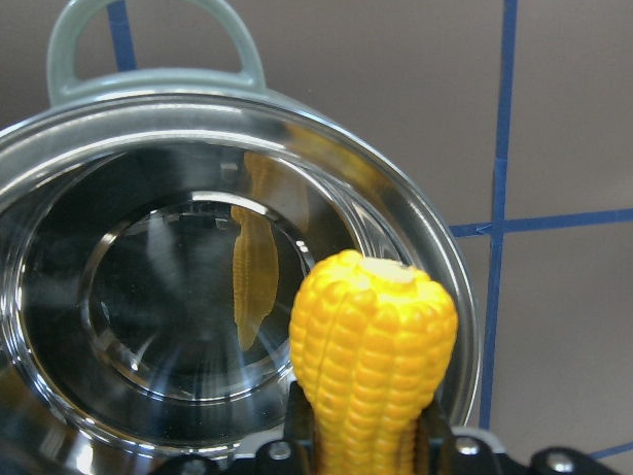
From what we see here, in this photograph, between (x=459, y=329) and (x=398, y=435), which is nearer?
(x=398, y=435)

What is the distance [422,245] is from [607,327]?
11.82 inches

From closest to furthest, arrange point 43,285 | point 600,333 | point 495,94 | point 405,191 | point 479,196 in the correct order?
point 405,191, point 43,285, point 495,94, point 479,196, point 600,333

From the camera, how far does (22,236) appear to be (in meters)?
0.229

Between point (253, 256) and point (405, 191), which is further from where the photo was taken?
point (253, 256)

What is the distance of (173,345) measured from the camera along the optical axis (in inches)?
11.65

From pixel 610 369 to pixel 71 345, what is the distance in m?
0.428

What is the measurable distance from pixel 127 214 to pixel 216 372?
0.379 feet

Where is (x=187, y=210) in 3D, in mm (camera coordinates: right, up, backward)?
(-72, 15, -268)

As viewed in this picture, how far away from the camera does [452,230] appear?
1.123 ft

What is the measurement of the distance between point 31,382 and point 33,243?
0.077 meters

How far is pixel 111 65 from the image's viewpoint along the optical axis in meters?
0.266

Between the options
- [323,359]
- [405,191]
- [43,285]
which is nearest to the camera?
[323,359]

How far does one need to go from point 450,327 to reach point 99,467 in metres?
0.228

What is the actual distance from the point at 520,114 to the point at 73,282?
0.301 metres

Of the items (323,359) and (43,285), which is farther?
(43,285)

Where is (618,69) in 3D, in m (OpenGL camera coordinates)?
(0.213, 0.118, -0.331)

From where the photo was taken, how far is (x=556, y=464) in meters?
0.103

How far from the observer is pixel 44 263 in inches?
9.71

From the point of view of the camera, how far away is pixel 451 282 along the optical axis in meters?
0.199

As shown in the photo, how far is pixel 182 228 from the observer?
10.77 inches

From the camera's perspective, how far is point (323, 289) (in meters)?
0.132

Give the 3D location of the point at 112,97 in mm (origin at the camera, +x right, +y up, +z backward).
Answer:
(-64, 44, -151)
